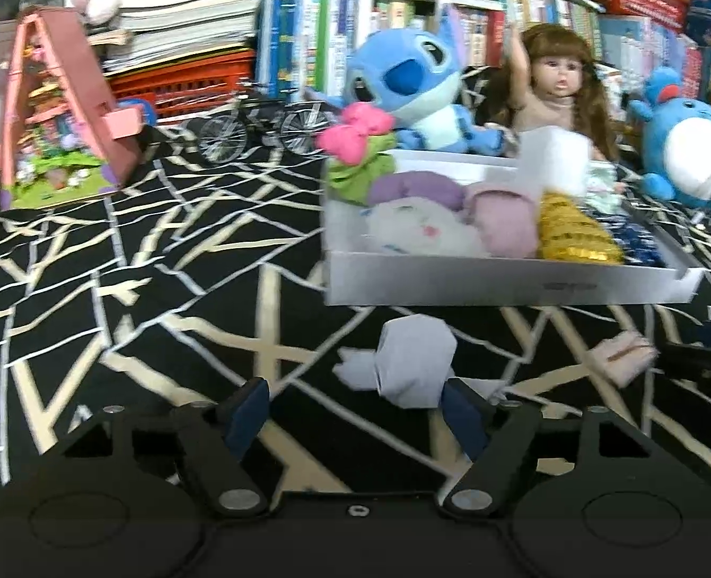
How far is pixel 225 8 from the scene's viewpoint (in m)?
0.40

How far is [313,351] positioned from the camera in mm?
200

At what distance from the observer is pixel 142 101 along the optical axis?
1.472 ft

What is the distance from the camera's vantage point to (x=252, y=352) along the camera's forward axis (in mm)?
196

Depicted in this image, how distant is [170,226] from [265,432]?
224 mm

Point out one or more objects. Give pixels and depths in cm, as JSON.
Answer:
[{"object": "pink toy house", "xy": [56, 124], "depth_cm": 33.5}, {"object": "pale plush", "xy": [424, 228], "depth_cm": 23.1}, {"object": "black patterned cloth", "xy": [149, 294], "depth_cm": 22.9}, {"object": "small model bicycle", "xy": [260, 124], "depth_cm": 47.6}]

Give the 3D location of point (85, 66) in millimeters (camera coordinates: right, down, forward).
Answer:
(-325, -267, 336)

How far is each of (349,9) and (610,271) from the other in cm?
48.6

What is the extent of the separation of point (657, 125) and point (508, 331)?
542mm

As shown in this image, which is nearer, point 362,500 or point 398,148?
point 362,500

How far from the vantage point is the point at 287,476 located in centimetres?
14.1

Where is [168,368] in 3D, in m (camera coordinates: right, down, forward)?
(-0.093, 0.040, 0.179)

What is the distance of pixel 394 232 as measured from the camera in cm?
23.2

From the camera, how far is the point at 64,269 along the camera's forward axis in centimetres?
25.2

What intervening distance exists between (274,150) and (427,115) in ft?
0.68

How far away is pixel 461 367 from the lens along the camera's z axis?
0.639ft

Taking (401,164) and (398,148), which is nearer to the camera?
(401,164)

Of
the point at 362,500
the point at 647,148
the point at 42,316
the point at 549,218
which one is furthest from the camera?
the point at 647,148
